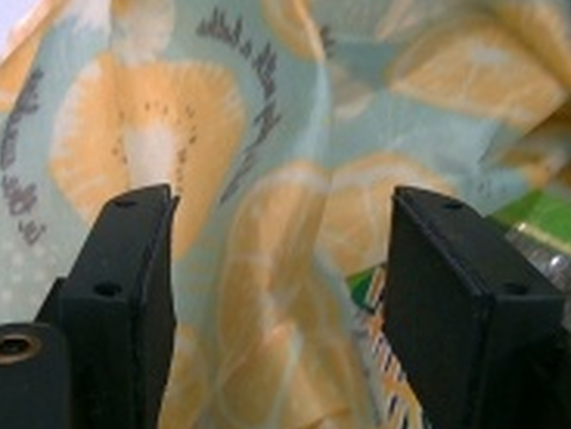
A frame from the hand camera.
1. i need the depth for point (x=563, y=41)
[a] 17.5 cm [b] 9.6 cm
[a] 17.5 cm
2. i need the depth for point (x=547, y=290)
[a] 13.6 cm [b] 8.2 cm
[b] 8.2 cm
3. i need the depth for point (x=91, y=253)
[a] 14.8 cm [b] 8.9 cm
[b] 8.9 cm
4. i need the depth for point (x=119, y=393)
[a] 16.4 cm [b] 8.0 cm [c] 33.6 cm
[b] 8.0 cm
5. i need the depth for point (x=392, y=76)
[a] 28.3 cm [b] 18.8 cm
[b] 18.8 cm
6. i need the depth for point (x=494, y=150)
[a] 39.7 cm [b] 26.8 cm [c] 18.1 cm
[c] 18.1 cm
